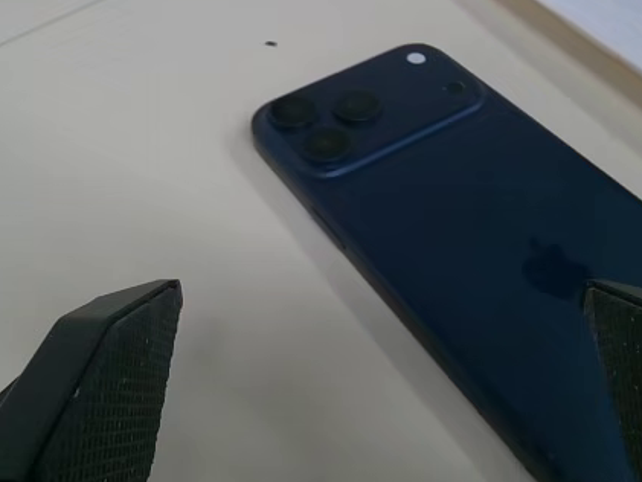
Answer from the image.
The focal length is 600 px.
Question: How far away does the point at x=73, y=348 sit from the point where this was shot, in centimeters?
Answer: Close to 7.0 cm.

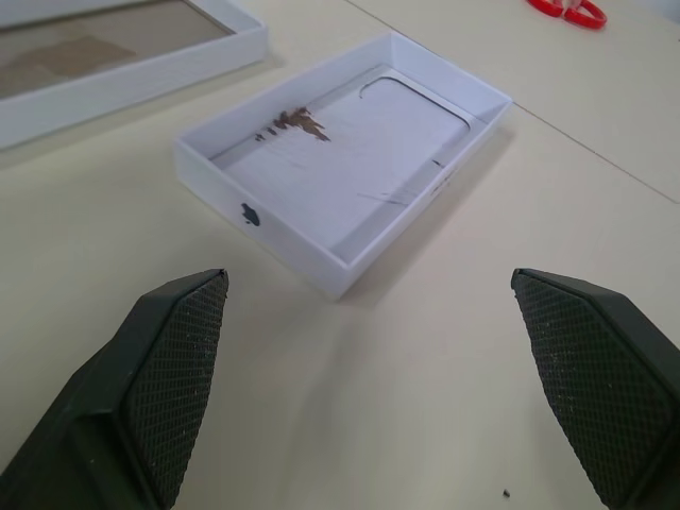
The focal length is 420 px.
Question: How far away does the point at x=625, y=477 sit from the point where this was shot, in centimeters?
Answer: Close to 6.5 cm.

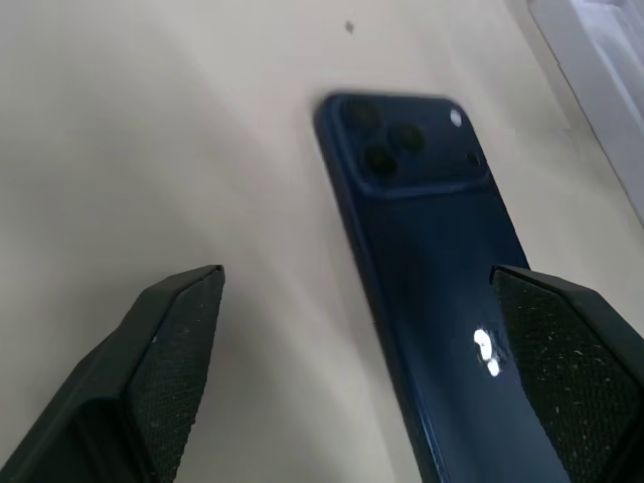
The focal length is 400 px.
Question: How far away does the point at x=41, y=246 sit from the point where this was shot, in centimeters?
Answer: Close to 9.5 cm.

